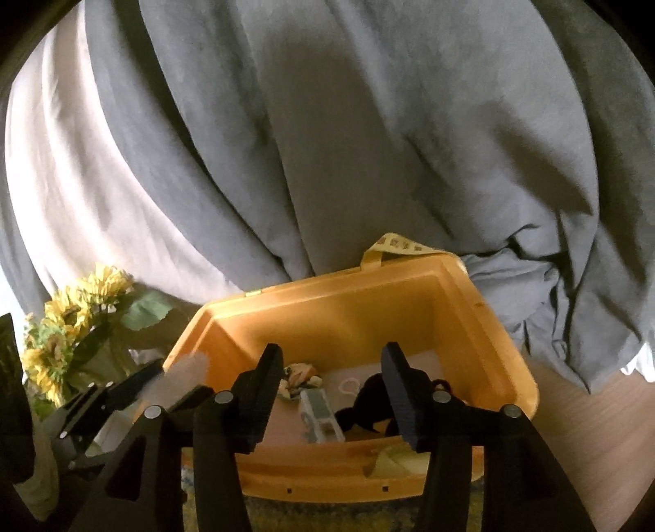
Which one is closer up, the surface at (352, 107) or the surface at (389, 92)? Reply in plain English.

The surface at (352, 107) is closest.

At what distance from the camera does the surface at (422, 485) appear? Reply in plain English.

Maybe 159mm.

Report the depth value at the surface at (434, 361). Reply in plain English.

277mm.

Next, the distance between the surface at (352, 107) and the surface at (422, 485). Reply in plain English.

roughly 337mm

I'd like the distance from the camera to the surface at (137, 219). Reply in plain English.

The camera is 307mm from the surface at (137, 219).

